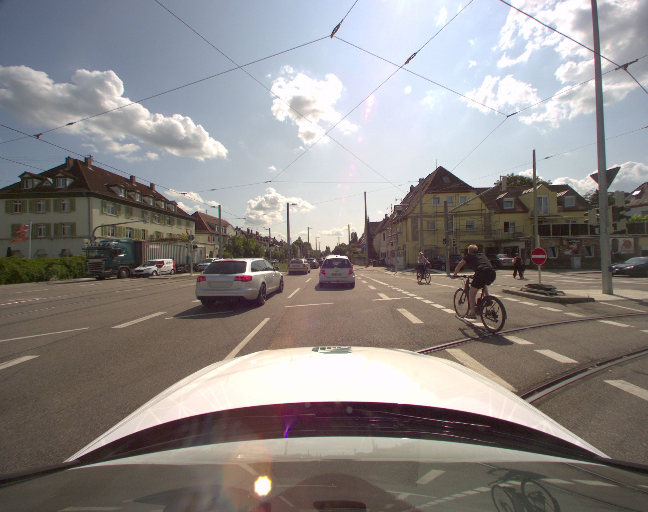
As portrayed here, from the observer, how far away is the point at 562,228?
23.3 meters

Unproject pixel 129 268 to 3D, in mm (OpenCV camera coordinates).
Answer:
(-19502, 1319, 23696)

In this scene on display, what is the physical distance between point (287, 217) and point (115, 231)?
78.5 ft

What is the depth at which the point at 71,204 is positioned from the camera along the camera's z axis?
30.0 metres

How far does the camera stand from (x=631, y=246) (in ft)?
76.4

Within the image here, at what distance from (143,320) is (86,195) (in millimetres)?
36281

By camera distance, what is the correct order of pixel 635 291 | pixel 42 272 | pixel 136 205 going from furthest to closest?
pixel 136 205
pixel 42 272
pixel 635 291

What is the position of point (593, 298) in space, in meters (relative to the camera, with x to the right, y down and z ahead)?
(8.47, 1.38, 7.75)

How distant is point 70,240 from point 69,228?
4.29m

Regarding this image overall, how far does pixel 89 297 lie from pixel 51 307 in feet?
6.76

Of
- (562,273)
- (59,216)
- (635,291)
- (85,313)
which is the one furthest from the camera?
(59,216)

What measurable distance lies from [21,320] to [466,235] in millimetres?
33279

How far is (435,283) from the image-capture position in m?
13.0

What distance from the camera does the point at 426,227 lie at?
2888 cm

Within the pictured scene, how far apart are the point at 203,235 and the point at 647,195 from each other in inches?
3047

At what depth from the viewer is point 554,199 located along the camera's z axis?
28.0 metres

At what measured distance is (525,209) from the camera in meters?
28.3

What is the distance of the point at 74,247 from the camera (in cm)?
3008

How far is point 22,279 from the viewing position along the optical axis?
805 inches

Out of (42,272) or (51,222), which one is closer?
(42,272)

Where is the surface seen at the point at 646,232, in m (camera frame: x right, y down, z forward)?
(30.64, -2.12, 23.37)

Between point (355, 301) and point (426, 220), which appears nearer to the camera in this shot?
point (355, 301)
